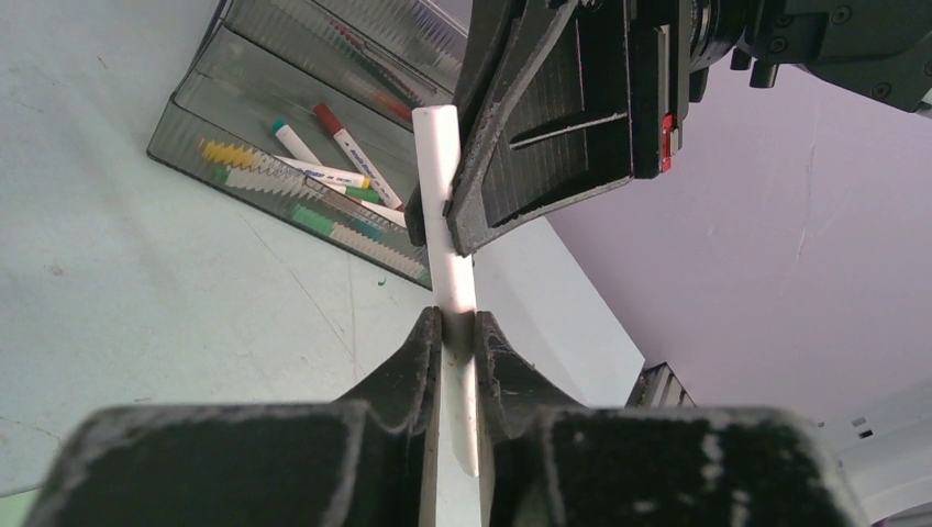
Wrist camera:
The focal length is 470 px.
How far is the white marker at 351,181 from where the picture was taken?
38.0 cm
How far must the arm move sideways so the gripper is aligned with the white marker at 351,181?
left: 9.2 cm
